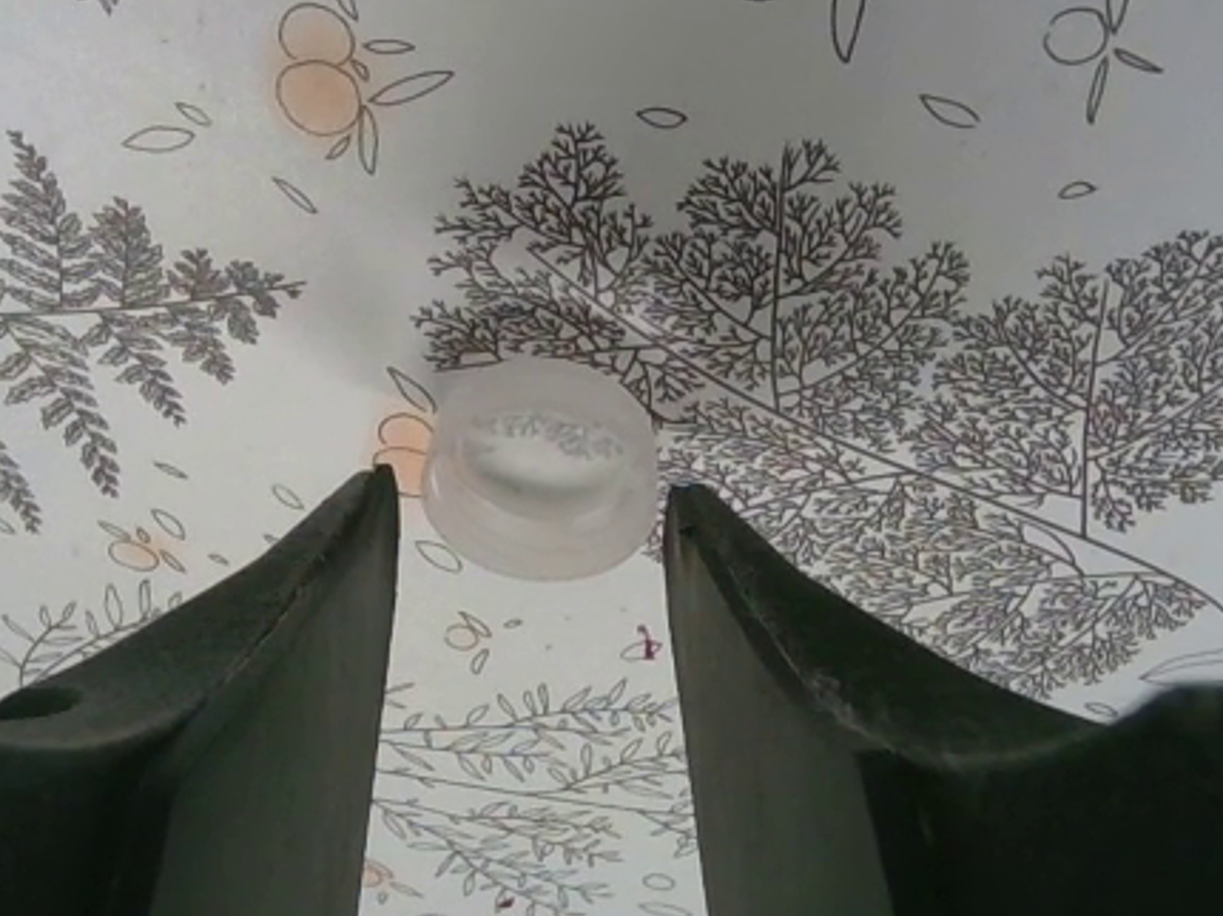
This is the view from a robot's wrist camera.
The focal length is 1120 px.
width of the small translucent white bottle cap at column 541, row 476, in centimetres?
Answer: Around 3.3 cm, I'd say.
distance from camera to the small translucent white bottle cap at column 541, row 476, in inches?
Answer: Roughly 6.3 in.
